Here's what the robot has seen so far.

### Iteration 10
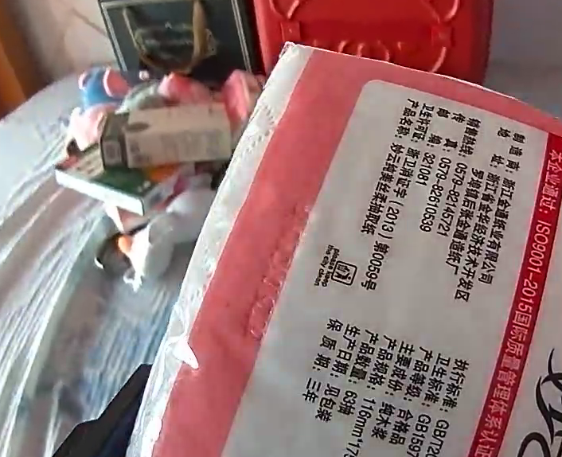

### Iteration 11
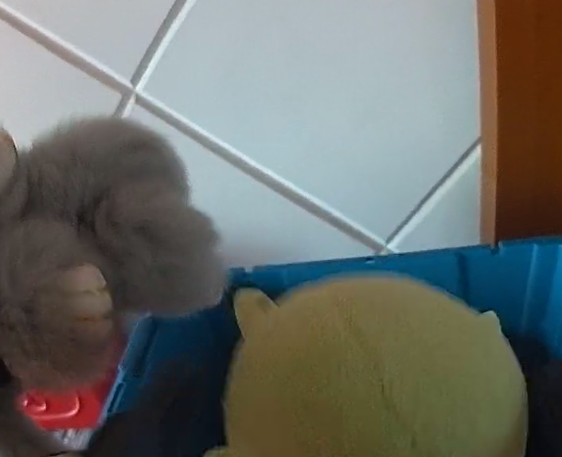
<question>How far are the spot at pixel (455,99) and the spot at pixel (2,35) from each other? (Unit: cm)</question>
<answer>64.2</answer>
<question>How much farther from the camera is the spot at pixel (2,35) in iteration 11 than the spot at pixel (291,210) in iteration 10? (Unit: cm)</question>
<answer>48.5</answer>
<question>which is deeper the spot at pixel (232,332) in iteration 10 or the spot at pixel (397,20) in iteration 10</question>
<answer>spot at pixel (397,20) in iteration 10</answer>
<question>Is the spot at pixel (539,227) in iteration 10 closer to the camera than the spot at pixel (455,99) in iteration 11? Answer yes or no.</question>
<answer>Yes</answer>
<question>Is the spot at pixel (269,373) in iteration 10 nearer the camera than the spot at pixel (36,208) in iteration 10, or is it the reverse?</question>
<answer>spot at pixel (269,373) in iteration 10</answer>
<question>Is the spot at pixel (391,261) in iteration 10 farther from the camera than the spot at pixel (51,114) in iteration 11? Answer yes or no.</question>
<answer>No</answer>
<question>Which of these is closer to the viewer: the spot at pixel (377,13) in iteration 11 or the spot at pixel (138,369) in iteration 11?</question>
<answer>spot at pixel (138,369) in iteration 11</answer>
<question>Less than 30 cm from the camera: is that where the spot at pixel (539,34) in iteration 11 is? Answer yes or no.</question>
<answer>No</answer>
